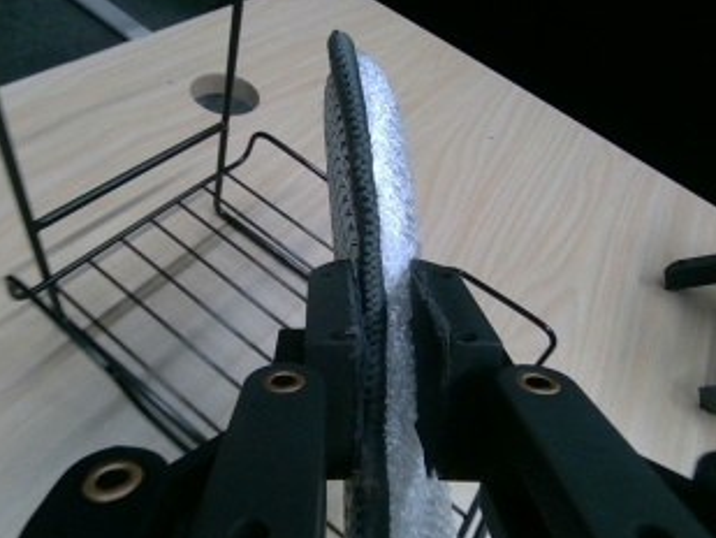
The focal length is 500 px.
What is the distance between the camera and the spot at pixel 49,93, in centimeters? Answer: 31.4
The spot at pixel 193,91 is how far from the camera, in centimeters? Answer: 36.9
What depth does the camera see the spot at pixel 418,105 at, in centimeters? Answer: 43.5
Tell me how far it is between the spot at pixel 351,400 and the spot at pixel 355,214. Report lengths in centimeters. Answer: 4.6
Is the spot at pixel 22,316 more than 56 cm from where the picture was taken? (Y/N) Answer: N
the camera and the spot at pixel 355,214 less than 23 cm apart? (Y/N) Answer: Y
